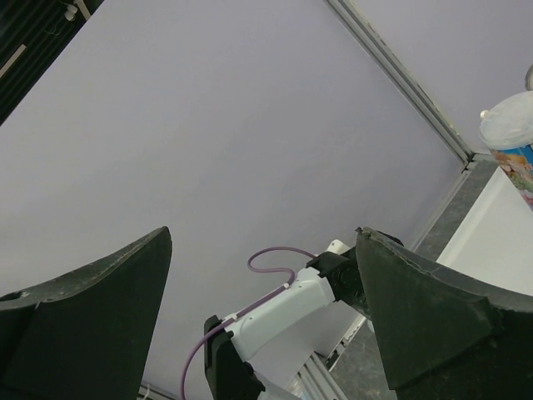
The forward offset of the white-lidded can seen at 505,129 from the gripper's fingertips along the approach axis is 0.162 metres.
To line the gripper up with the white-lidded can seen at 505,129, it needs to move 0.229 metres right.
